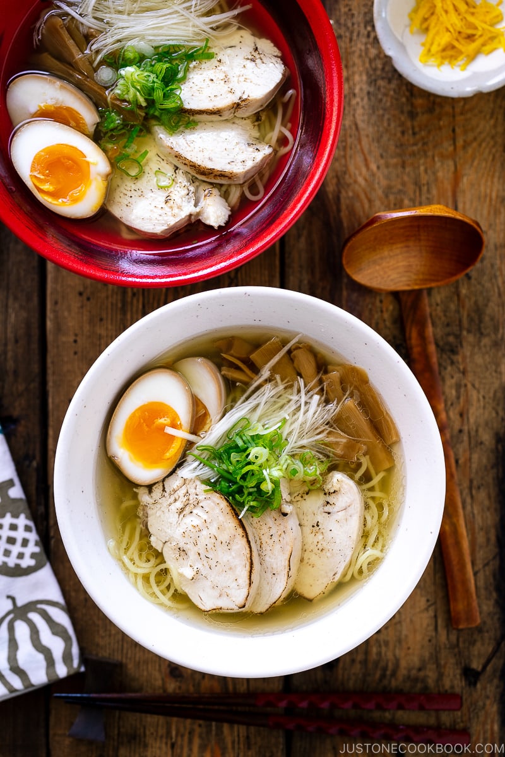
- For the white ceramic bowl at (263, 638), is its width over 33 cm?
= nope
- I need the length of the chicken chashu slice at (202, 542). Measure in centimetres. Leave out the unit.
= 7.4
- What is the true length of the ramen egg half at (150, 425), not its size in pixels, in centimetres? Leave out the unit.
= 5.8
- Could a parallel gripper set to 5 cm close around the ramen egg half at (150, 425)?
= yep
- Tell me the width of the chicken chashu slice at (202, 542) in the real world. Measure in centimetres. Leave out the unit.
= 4.1
- From the image, estimate how long the black chopstick at (273, 718) really is. Measure in centimetres. Leave out the unit.
= 22.6
- distance from camera to the ramen egg half at (150, 425), in centimetres? Leave out the unit.
= 48.0
- From end to end, how long is the wooden ladle, in centimetres? Leave out the unit.
= 23.2
